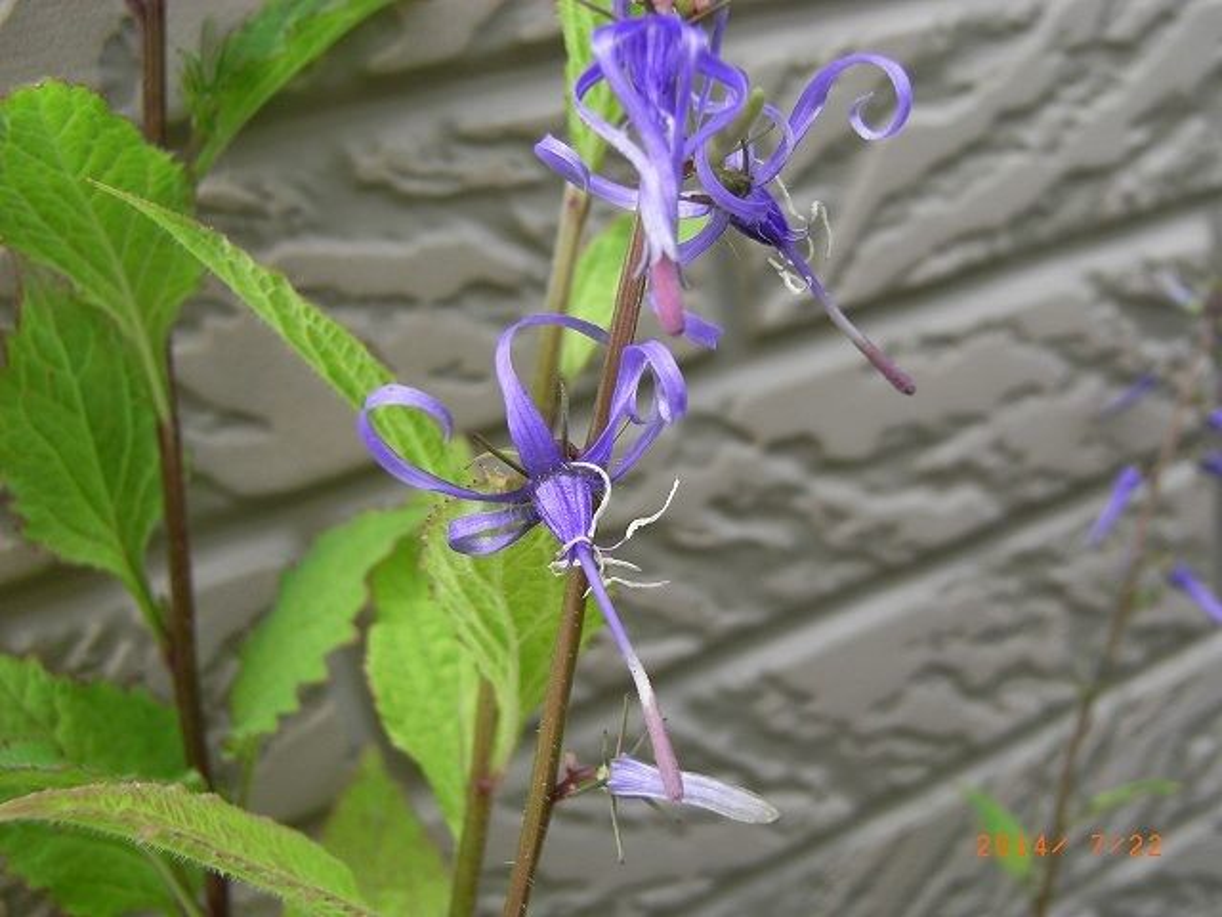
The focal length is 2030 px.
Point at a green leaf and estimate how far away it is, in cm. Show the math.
Pixel: (306, 333)
Opposite edges: (104, 188), (459, 470)
Apparent span = sqrt((459 - 104)^2 + (470 - 188)^2) = 453 px
True span: about 4.2 cm
Distance from the camera = focal length * true span / apparent span = 2030 * 4.2 / 453 = 18.8 cm
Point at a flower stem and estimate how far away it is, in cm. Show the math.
Pixel: (560, 295)
Opposite edges: (543, 417), (575, 188)
Apparent span = sqrt((575 - 543)^2 + (417 - 188)^2) = 231 px
True span: about 2.6 cm
Distance from the camera = focal length * true span / apparent span = 2030 * 2.6 / 231 = 22.8 cm
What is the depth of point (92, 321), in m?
0.22
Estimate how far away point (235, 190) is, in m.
0.26
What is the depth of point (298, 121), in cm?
26.4
